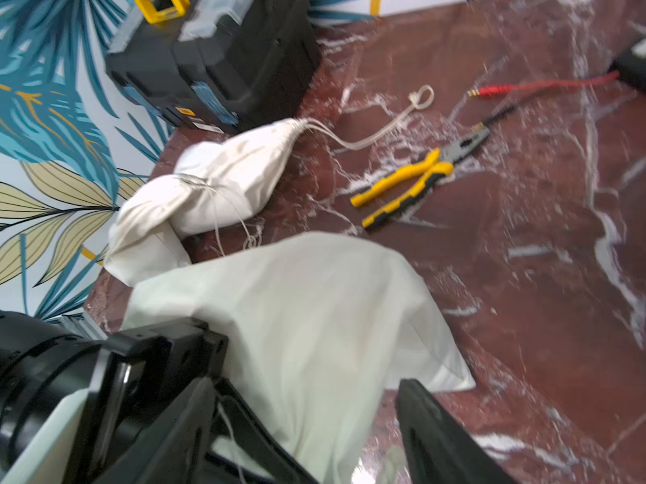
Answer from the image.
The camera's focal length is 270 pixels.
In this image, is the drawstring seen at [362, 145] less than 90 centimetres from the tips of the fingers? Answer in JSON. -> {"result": true}
